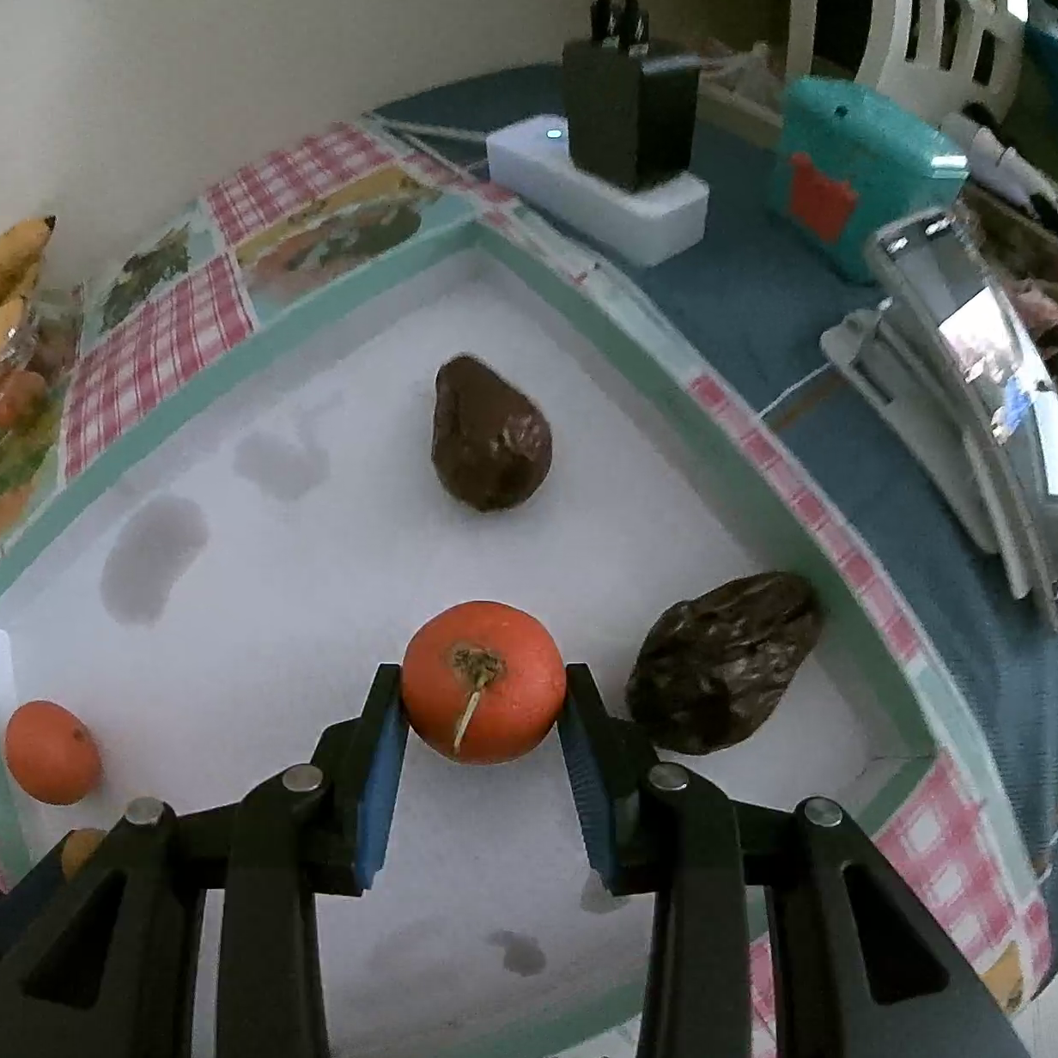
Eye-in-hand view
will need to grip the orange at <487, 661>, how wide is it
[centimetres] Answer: 3.4 cm
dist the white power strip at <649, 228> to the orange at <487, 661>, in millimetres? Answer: 187 mm
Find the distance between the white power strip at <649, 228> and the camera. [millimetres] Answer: 182 mm
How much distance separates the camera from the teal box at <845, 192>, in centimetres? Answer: 14.9 cm
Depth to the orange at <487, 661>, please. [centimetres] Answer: 10.3 cm
